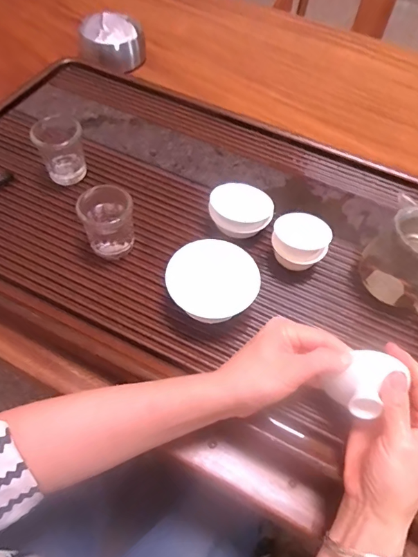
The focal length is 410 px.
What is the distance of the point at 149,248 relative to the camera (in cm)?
47.1

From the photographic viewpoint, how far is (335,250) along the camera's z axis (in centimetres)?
48.9

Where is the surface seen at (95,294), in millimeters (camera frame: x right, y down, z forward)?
(-122, 17, 436)

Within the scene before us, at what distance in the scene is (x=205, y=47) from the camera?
2.552ft

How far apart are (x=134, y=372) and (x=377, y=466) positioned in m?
0.231

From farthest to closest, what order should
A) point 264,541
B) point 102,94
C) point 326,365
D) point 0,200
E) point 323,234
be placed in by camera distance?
1. point 102,94
2. point 264,541
3. point 0,200
4. point 323,234
5. point 326,365

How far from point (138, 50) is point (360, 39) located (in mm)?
463

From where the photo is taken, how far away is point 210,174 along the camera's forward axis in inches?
21.31

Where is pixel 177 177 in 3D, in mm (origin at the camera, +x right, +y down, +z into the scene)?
(-41, -133, 534)

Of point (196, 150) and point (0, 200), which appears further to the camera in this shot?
point (196, 150)

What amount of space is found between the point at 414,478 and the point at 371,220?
317mm

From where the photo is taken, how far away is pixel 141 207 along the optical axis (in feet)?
1.581

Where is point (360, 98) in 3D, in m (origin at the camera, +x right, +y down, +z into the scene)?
(0.272, -0.322, 0.724)

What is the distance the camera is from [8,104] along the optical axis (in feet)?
1.947

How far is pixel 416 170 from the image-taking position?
0.650m

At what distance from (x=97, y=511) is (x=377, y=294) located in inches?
19.26

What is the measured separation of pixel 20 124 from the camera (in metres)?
0.568

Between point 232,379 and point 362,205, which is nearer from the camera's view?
point 232,379

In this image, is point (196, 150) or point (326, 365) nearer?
point (326, 365)

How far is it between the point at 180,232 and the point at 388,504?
339mm

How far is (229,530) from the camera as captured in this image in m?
0.566

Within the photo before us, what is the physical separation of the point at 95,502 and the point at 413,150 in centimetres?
73.7

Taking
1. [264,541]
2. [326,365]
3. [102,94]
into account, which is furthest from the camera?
[102,94]
